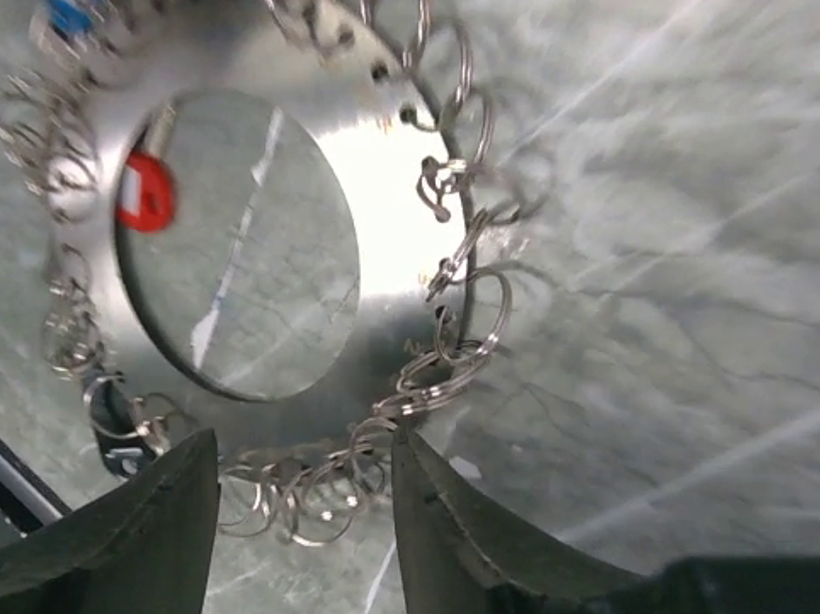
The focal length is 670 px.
If this photo were rotated 180 degrees, would the blue-tagged key at [72, 7] end up right of centre? yes
If you read the image row by row starting at the top edge, which of the red tag at [148, 204] or the blue-tagged key at [72, 7] comes up first? the blue-tagged key
